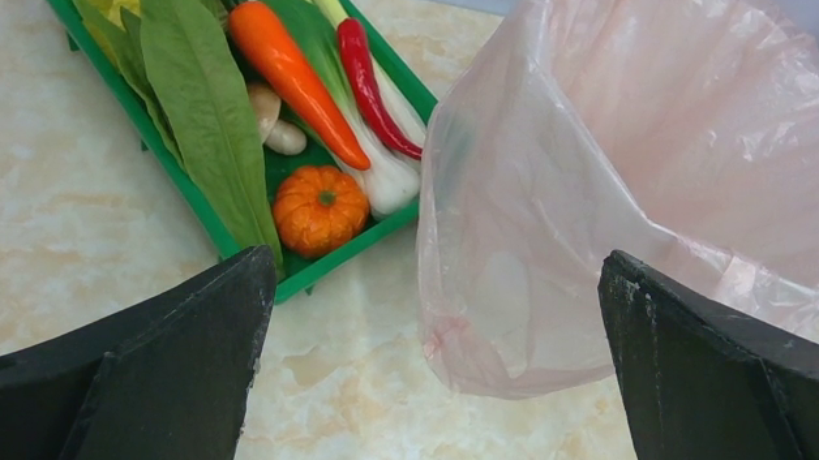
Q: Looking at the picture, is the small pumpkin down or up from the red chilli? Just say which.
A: Down
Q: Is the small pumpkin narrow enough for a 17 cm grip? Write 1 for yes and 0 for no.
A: 1
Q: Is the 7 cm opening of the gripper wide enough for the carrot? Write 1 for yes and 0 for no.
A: 1
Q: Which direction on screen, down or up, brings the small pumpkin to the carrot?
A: Up
